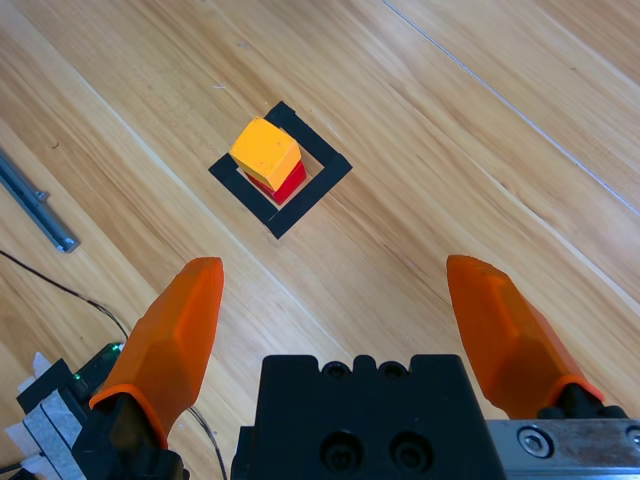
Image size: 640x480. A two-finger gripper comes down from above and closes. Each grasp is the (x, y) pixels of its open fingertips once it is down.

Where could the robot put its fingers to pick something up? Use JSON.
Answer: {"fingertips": [[263, 209], [276, 114]]}

